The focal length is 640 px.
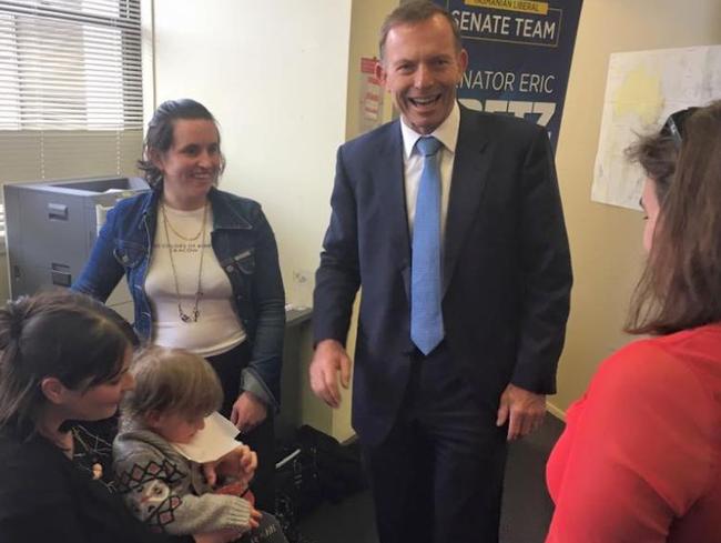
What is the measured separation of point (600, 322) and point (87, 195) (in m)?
2.41

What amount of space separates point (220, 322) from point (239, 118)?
1394 millimetres

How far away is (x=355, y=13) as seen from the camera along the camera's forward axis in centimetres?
232

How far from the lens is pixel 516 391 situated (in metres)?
1.42

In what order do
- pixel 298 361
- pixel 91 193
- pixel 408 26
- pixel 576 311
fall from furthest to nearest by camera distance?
pixel 576 311
pixel 298 361
pixel 91 193
pixel 408 26

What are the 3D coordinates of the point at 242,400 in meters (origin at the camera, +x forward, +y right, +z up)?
(1.64, -0.30, -0.33)

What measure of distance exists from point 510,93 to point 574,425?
155cm

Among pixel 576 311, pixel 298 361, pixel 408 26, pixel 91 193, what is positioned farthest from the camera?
pixel 576 311

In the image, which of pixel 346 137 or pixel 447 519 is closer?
pixel 447 519

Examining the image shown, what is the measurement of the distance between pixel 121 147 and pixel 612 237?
2.42 meters

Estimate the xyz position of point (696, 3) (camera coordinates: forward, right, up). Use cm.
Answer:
(255, 134, 107)

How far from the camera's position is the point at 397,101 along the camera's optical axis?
1472 mm

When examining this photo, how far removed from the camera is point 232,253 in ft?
5.42

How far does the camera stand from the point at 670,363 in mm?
669

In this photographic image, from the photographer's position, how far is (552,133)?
7.35 ft

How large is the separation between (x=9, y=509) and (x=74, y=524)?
0.11 meters

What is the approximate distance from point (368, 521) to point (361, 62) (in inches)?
68.7

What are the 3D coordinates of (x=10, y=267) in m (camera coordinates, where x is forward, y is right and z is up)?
(2.46, -1.35, 0.02)

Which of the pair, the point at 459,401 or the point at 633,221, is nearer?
the point at 459,401

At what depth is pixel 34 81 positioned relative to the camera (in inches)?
109

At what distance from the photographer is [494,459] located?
1509 mm

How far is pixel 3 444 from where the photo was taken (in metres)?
1.00
